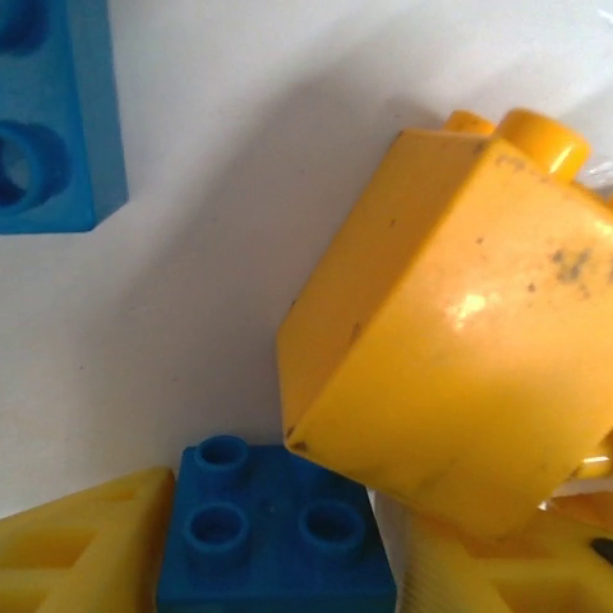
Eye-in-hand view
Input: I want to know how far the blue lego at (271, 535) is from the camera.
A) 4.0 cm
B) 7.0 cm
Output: B
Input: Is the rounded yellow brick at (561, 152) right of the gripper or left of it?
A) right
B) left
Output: A
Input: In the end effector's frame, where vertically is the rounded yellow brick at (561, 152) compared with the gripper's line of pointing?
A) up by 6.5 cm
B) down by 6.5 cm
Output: A
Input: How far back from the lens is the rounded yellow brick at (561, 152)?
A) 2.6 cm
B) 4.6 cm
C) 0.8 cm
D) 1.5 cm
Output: B
